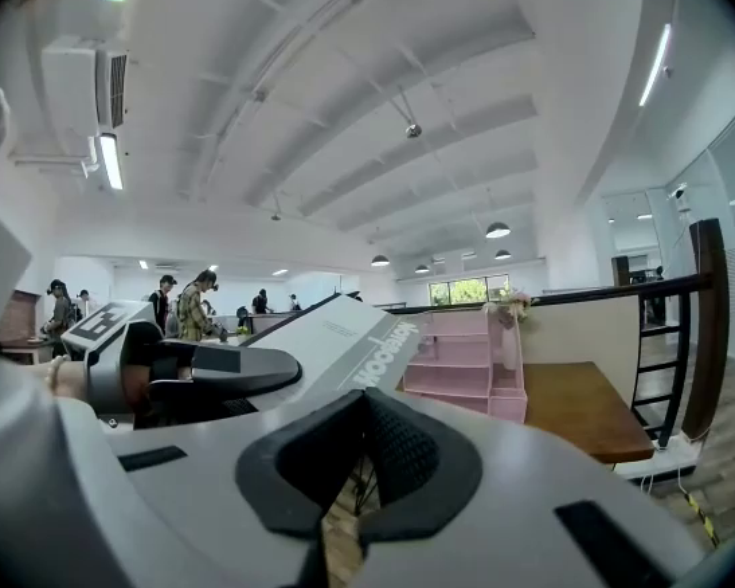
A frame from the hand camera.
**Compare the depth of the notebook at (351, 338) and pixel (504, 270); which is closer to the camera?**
The notebook at (351, 338).

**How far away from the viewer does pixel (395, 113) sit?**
7.5 ft.

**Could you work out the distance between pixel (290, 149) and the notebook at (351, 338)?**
12.3 ft.

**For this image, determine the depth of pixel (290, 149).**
9.1 ft.

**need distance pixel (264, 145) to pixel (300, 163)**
2.2 ft.

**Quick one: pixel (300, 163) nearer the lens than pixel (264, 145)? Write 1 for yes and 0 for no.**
0

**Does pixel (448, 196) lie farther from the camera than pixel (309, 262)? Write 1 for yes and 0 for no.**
0

